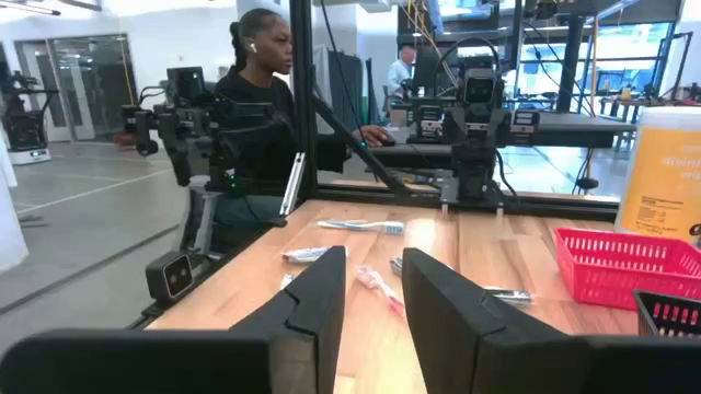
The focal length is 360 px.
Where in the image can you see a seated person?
[264, 54]

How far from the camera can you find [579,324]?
38.1 centimetres

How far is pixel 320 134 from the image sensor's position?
34.58 inches

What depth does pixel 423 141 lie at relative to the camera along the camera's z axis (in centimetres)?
113.9

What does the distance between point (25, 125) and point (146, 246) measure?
275.7 centimetres

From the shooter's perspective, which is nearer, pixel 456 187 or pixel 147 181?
pixel 456 187

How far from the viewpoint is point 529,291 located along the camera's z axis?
17.50 inches

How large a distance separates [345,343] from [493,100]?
445 mm

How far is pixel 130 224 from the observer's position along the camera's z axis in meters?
2.788

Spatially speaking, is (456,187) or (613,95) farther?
(613,95)

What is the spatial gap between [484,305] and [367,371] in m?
0.288

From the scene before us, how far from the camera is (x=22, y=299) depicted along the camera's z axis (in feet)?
6.056

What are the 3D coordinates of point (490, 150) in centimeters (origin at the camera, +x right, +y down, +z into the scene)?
(27.7, -9.7, 69.1)

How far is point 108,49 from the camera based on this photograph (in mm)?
4099

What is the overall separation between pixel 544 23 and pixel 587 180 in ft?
1.869

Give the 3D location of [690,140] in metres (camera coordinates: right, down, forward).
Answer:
(0.485, -0.085, 0.499)

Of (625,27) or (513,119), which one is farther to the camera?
(625,27)

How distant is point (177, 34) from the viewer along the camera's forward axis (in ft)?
13.421
